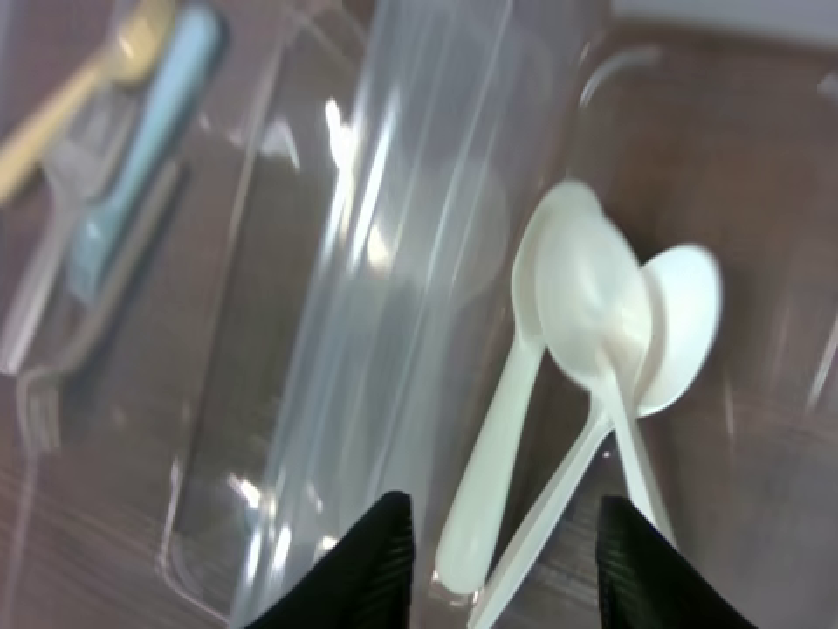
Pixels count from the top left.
Input: How close are the fingertips to the yellow spoon at (123, 62), distance-wise? Round it.
Output: ~12 inches.
Input: How close are the fingertips to the white spoon at (681, 271), distance-wise? Round it.
Output: ~5 inches.
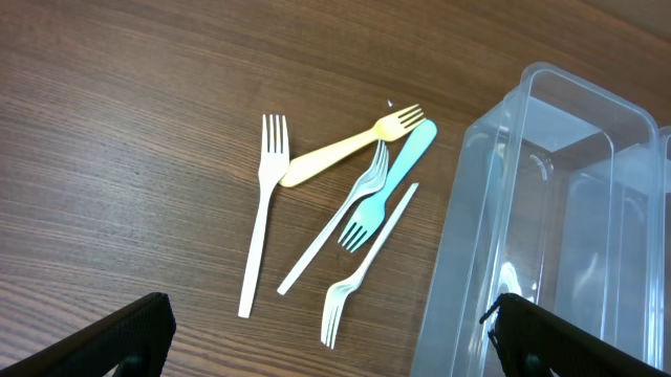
Input: How close are the fingertips to the white fork at (274, 167), distance-wise? Round it.
Output: ~8 inches.
Input: How close are the fingertips to the blue fork at (367, 219), distance-wise? Round it.
Output: ~8 inches.
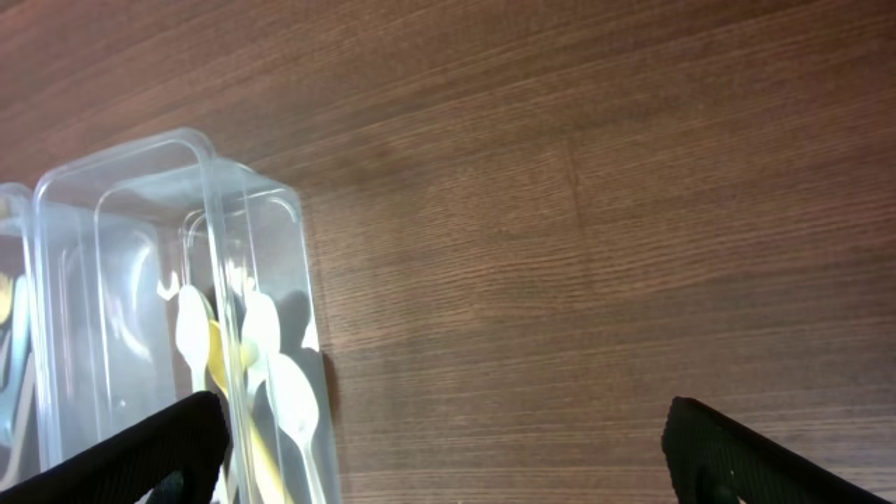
Input: How close are the fingertips to the yellow spoon at (269, 469), distance-wise? Round it.
Output: ~11 inches.
Input: How close are the fingertips to the white spoon at (294, 403), distance-wise? Round it.
Output: ~10 inches.
